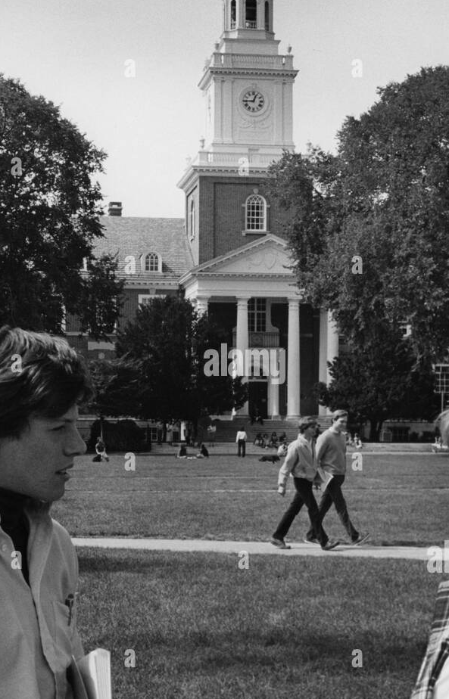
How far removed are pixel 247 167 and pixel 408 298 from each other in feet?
124

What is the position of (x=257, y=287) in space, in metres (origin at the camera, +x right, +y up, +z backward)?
(2.07, 3.83, -71.77)

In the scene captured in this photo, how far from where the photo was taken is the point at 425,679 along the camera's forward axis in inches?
108

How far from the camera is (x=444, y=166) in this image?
111 feet

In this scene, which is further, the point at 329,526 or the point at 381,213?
the point at 381,213

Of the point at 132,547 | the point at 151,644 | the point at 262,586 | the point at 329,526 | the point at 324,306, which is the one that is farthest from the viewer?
the point at 324,306

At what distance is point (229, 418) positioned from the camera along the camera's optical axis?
60.0m

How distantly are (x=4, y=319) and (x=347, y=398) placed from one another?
843 inches

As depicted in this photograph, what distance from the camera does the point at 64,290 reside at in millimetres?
43468

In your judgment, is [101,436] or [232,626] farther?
[101,436]

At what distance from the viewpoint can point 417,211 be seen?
1304 inches

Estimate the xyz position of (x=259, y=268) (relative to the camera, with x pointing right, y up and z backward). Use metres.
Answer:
(2.16, 5.03, -71.57)

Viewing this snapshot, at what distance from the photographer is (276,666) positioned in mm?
7571

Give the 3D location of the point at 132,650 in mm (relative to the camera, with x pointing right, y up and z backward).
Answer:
(-629, -2053, -7770)

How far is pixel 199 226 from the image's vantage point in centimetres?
7263

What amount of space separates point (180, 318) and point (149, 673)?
46.6m

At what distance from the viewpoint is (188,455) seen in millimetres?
42898

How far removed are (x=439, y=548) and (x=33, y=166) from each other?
31939mm

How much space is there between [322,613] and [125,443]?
37.0 metres

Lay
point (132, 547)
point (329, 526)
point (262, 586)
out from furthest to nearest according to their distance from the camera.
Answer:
point (329, 526), point (132, 547), point (262, 586)

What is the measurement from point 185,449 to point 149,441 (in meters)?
6.90

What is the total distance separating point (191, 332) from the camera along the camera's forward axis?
5415cm

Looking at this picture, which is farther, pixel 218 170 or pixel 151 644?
pixel 218 170
